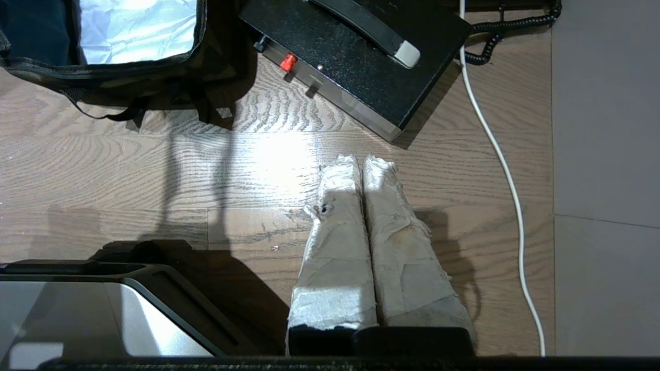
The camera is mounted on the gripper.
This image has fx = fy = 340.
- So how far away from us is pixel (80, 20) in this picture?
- Maybe 593 millimetres.
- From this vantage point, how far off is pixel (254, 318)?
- 592 millimetres.
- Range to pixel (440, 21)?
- Looks like 423 millimetres.
